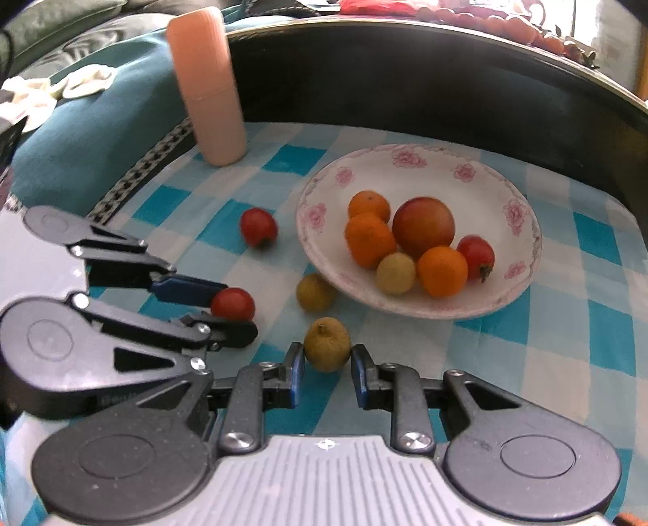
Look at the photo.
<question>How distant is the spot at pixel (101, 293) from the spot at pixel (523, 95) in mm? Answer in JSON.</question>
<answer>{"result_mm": 452}</answer>
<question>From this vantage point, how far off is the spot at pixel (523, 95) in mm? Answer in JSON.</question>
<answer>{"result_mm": 210}</answer>
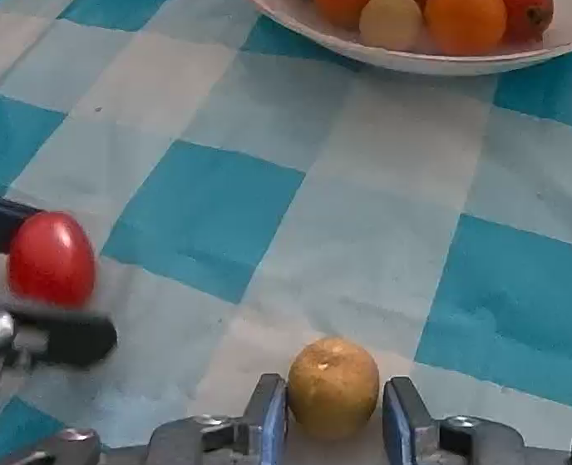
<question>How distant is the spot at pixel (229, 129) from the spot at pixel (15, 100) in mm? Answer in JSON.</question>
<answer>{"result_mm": 110}</answer>
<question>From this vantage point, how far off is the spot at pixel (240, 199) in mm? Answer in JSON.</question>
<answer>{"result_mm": 218}</answer>
